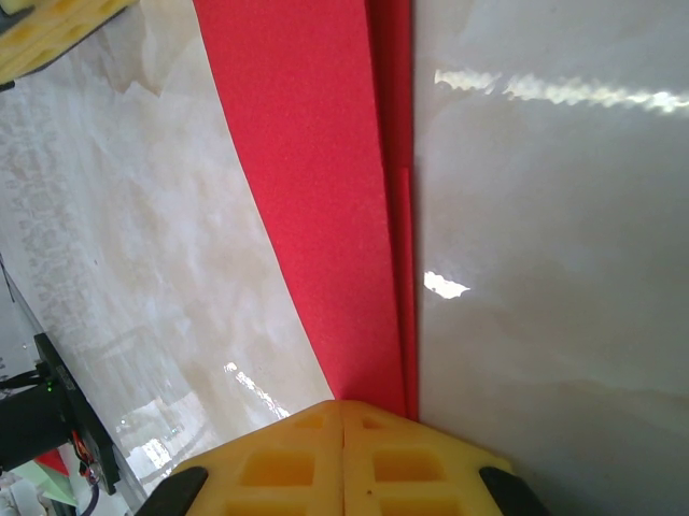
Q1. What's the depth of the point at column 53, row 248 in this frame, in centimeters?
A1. Around 28 centimeters.

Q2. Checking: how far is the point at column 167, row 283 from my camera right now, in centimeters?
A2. It's about 15 centimeters away.

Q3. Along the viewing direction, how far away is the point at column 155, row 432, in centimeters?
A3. Estimated at 22 centimeters.

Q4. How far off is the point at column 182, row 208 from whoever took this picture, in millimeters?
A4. Looks like 122 millimeters.

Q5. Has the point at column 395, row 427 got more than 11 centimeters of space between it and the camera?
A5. No

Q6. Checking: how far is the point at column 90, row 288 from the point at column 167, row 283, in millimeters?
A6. Looks like 117 millimeters.

